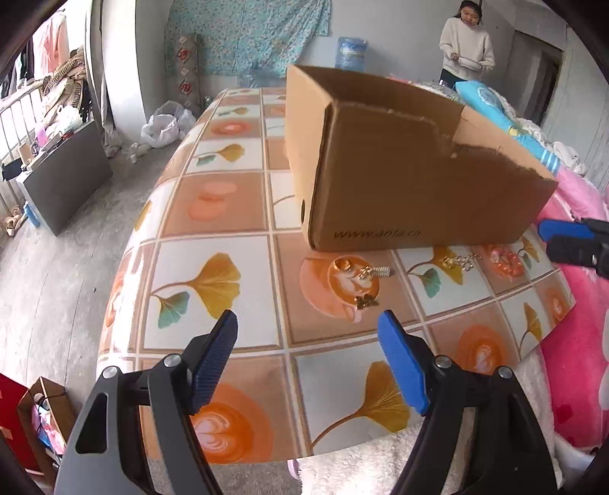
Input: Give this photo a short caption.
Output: Robot grippers over a patterned table
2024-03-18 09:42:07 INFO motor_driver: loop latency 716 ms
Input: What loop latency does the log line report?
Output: The log line reports a loop latency of 716 ms.
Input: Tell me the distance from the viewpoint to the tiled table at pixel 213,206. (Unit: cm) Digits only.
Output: 19.9
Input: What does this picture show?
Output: Two blue-tipped black gripper fingers reach over a table with a tile-like leaf and coffee cup pattern, where a cardboard box and some small metal trinkets sit, while a person stands in the background.
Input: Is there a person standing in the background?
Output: Yes, in a pale sweater.
